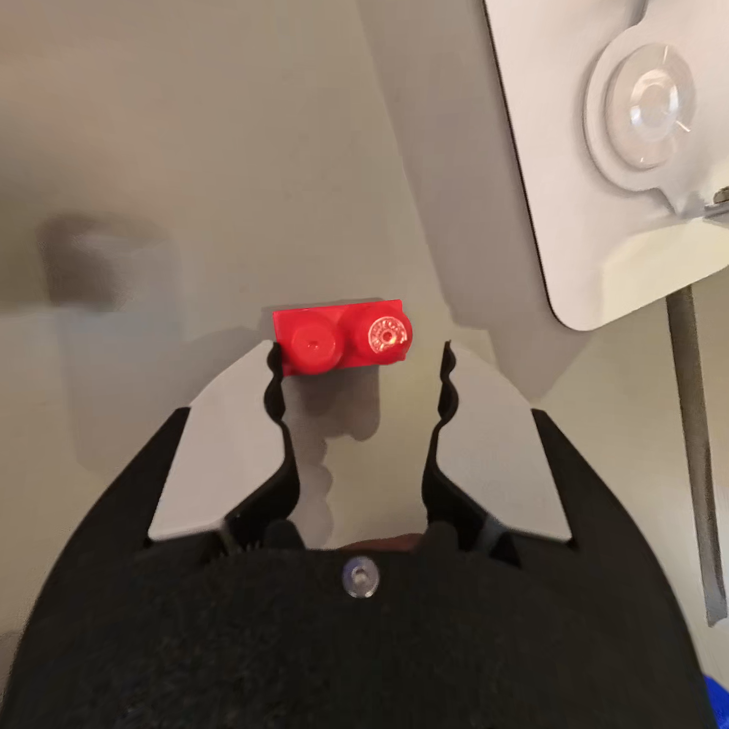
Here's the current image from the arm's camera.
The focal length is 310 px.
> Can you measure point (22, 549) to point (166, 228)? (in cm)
The distance is about 17.0 centimetres.
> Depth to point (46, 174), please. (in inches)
5.0 inches.
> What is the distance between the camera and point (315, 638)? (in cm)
Looks like 4.3 centimetres.
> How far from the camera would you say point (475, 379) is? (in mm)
Depth: 101 millimetres.
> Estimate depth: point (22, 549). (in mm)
Close to 148 millimetres.
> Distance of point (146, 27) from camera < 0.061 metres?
no
